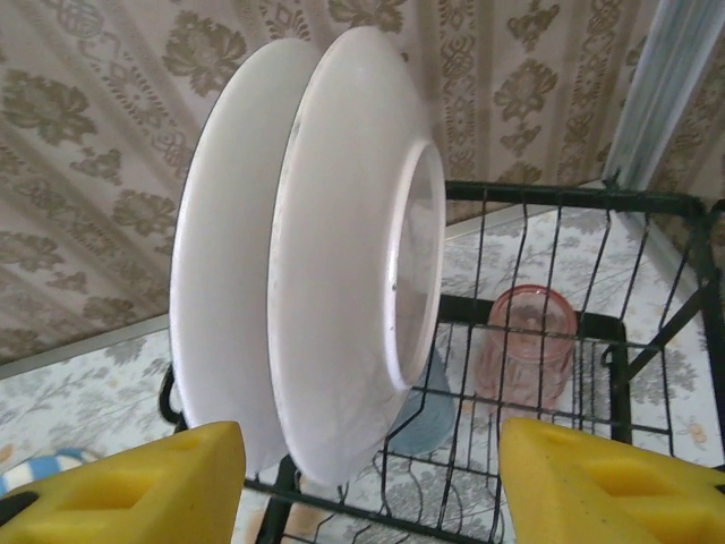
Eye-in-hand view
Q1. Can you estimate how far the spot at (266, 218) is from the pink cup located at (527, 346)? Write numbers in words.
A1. two hundred thirty-four millimetres

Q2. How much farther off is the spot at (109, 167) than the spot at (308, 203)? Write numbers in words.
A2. three hundred two millimetres

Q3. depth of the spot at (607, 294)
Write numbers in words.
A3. four hundred eighty-nine millimetres

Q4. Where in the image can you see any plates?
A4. (341, 272)

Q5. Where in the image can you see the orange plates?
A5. orange plates not visible

